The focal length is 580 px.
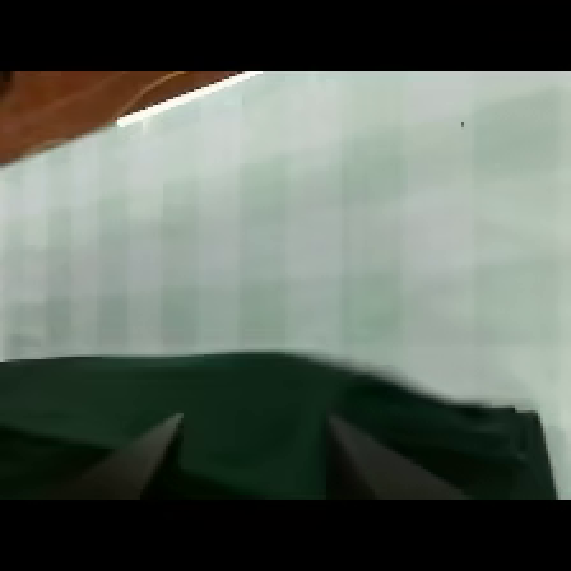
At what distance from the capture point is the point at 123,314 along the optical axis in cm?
47.3

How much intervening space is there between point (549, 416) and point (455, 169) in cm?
13.2

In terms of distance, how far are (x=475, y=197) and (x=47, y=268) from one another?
38.8 cm

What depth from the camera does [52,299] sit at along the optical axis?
1.761 feet

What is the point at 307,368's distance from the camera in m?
0.36

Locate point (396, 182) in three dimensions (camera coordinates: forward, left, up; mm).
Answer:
(327, -83, 76)

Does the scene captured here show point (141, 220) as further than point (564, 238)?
Yes

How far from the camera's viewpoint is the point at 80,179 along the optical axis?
51.3 cm

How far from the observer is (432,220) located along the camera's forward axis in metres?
0.31

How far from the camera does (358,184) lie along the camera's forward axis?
1.123 ft

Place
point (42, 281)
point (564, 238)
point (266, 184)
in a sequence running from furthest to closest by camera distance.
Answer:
point (42, 281) > point (266, 184) > point (564, 238)

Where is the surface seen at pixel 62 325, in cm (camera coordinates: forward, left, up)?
(52.8, 16.7, -0.7)

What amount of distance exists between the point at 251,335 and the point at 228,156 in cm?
12.7

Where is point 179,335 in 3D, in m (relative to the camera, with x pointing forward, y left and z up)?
(0.431, 0.050, -0.013)

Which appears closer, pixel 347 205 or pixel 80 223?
pixel 347 205

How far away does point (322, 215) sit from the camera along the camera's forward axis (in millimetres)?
356

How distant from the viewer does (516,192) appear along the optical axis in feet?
0.94

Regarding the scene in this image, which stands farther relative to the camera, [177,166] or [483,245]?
[177,166]

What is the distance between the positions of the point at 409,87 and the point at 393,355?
14.9 cm

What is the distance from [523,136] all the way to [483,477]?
6.61 inches

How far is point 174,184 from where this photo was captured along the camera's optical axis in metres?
0.44

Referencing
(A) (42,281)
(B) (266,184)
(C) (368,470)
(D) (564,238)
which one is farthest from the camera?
(A) (42,281)

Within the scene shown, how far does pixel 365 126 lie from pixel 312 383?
15.5cm
